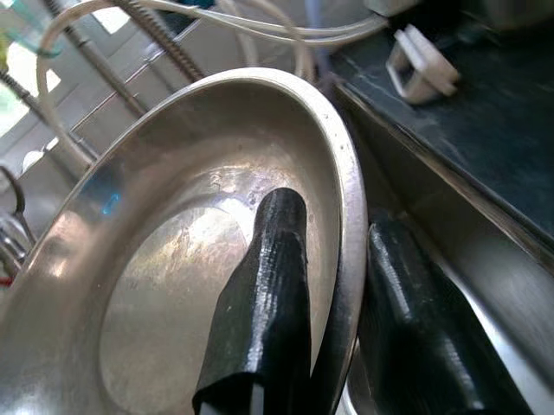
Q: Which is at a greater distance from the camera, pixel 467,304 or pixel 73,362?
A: pixel 73,362
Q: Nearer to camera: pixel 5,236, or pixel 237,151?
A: pixel 237,151
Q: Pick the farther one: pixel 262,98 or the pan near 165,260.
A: pan near 165,260
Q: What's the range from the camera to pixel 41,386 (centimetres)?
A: 16.4
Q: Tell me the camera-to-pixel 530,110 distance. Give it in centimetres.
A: 17.0
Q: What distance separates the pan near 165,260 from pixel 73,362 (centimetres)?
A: 6.8
